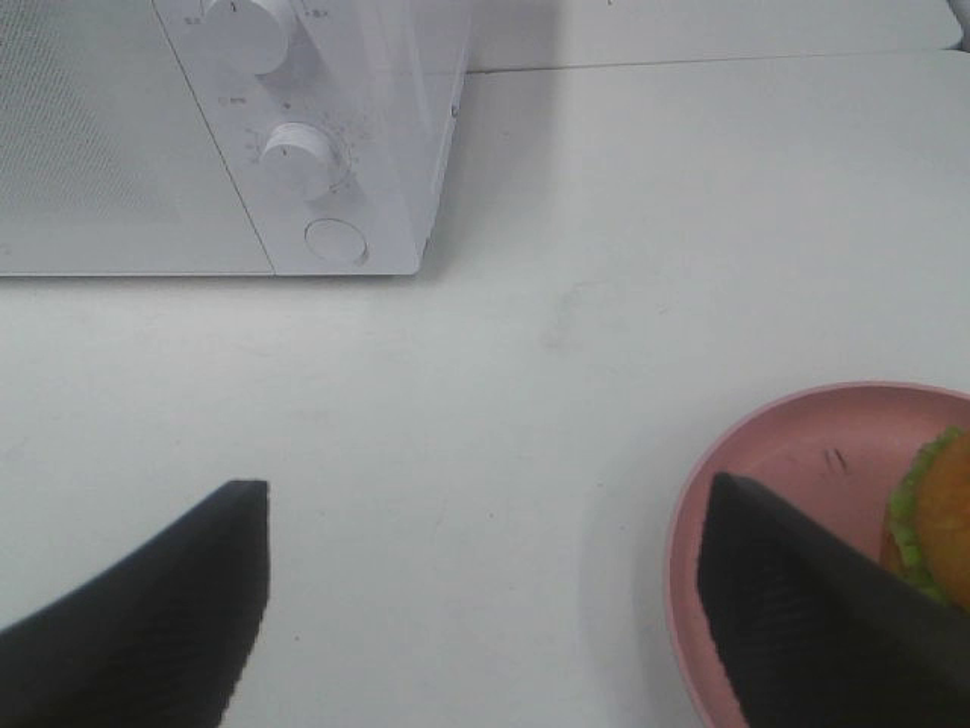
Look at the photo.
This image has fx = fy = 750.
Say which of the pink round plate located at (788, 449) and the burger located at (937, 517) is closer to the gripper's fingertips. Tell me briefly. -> The burger is nearest.
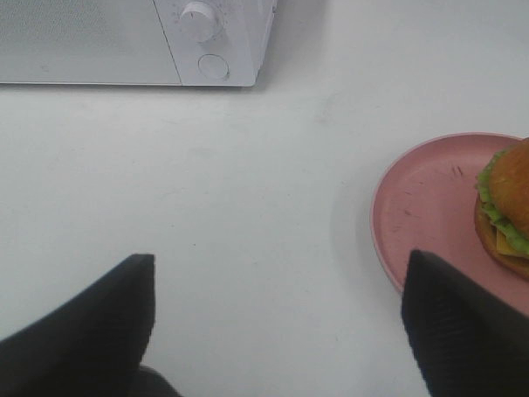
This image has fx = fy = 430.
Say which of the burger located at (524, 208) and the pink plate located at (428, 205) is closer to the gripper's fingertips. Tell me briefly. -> The burger is nearest.
